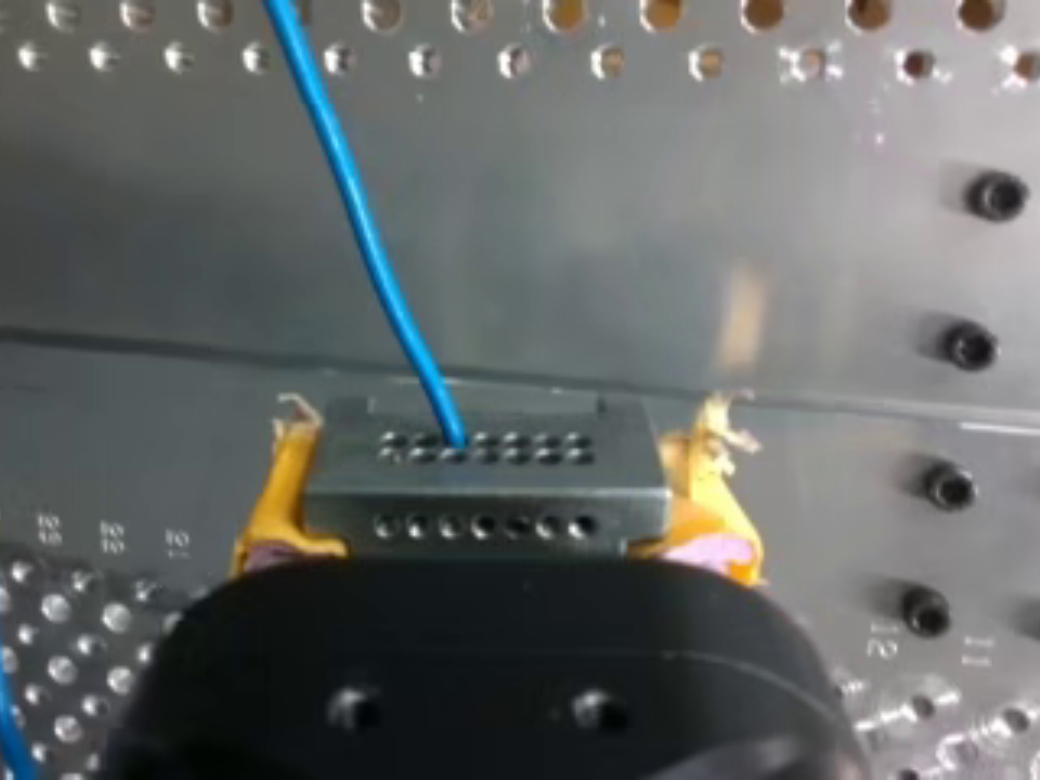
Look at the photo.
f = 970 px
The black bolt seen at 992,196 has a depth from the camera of 19 cm.
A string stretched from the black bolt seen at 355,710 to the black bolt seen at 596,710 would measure 2 cm.
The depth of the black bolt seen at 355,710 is 7 cm.
